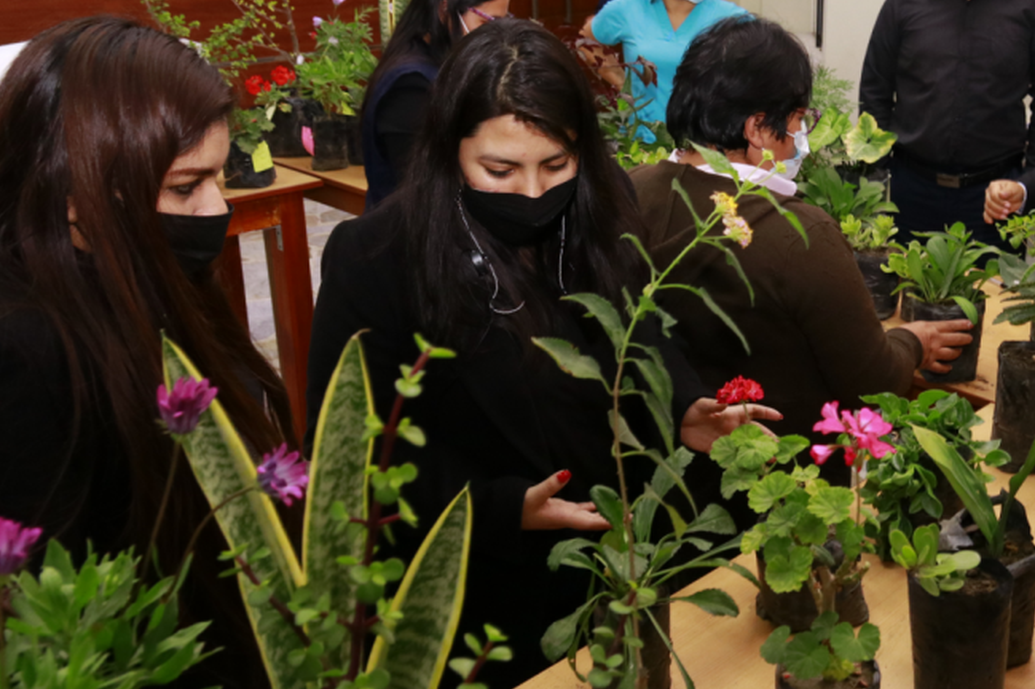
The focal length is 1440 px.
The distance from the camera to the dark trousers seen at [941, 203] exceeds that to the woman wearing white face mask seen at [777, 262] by 153 cm.
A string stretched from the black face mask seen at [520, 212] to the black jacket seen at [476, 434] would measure 27 cm.
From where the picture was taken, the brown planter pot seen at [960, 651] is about 137 cm away.
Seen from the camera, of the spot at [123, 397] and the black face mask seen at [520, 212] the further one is the black face mask seen at [520, 212].
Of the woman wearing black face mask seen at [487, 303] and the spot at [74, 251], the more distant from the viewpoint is the woman wearing black face mask seen at [487, 303].
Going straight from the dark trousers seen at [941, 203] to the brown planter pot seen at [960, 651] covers 204 cm.
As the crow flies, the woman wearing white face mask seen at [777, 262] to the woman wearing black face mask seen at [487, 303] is 36 cm.
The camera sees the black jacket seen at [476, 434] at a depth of 172 cm.
